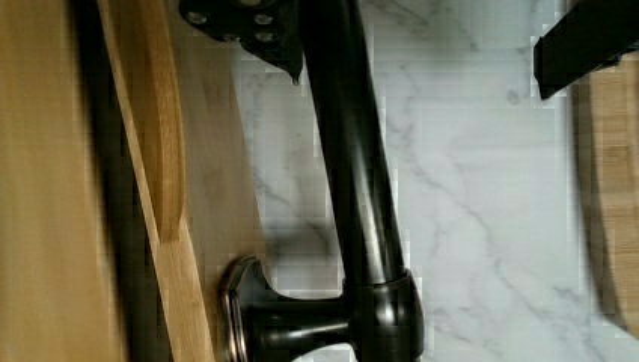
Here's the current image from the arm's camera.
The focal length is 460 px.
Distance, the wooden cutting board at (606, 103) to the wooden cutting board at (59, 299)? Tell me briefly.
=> Roughly 23cm.
